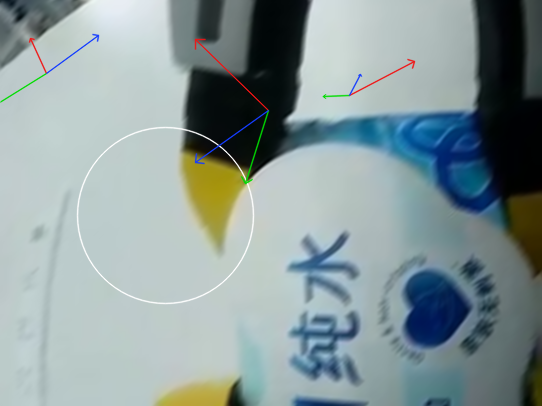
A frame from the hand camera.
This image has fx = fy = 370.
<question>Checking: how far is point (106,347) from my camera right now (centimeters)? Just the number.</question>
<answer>21</answer>
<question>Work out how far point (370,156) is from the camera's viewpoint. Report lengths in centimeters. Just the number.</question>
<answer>8</answer>
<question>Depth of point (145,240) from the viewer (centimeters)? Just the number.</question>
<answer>23</answer>
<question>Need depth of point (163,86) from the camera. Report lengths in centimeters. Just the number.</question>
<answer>30</answer>
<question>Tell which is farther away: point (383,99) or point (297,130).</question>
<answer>point (383,99)</answer>
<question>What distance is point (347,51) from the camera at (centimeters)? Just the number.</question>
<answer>23</answer>
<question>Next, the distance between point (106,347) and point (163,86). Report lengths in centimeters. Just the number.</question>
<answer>21</answer>
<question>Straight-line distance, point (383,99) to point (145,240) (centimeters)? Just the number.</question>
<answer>17</answer>
